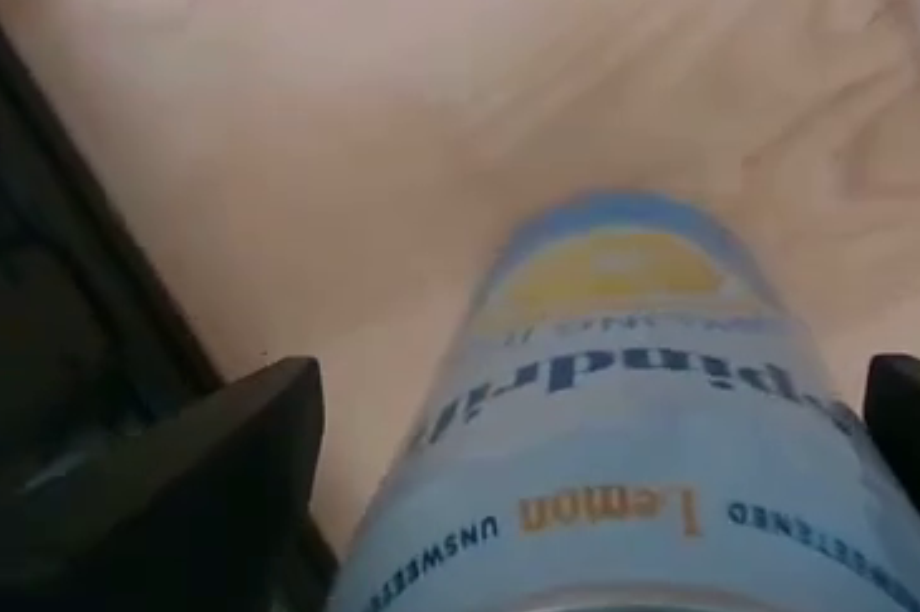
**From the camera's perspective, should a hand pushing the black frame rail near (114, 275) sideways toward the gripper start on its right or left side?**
left

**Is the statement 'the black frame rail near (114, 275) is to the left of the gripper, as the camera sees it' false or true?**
true

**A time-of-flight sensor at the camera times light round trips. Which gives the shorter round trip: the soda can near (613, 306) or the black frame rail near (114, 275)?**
the soda can

